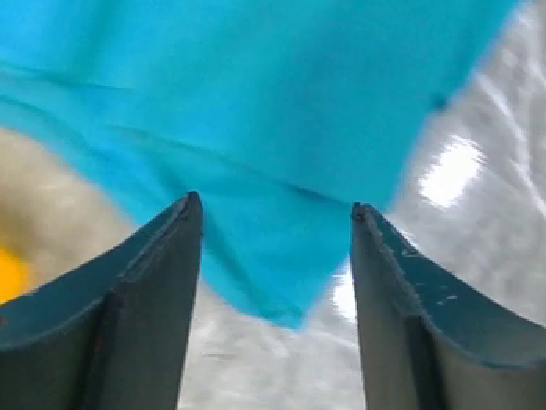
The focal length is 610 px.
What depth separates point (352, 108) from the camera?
24.6 cm

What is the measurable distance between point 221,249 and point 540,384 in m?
0.23

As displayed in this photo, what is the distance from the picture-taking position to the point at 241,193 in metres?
0.26

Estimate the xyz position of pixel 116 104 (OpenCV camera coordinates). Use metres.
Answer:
(-0.064, -0.042, 0.253)

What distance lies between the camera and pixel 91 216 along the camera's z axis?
272 mm

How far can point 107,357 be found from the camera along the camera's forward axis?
83 mm

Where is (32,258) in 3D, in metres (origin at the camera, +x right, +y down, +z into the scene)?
(-0.107, 0.023, 0.280)

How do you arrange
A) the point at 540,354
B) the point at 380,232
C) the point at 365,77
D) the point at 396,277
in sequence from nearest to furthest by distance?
the point at 540,354 → the point at 396,277 → the point at 380,232 → the point at 365,77

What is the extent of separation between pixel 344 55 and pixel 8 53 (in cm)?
13.7

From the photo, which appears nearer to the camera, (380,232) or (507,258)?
(380,232)

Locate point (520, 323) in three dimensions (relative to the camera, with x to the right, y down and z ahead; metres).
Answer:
(0.032, 0.015, 0.081)

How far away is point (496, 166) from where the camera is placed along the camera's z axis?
0.25m

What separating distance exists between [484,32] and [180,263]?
170 millimetres

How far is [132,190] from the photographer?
264mm

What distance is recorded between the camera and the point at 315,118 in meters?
0.25

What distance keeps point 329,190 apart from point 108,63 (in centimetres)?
10.4

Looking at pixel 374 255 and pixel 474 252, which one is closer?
pixel 374 255

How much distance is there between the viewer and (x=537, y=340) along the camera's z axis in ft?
0.23

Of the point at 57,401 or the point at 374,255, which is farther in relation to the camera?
the point at 374,255

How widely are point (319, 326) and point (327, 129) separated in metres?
0.09

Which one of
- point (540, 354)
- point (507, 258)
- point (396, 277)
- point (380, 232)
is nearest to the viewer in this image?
point (540, 354)

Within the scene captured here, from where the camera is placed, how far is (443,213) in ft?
0.85
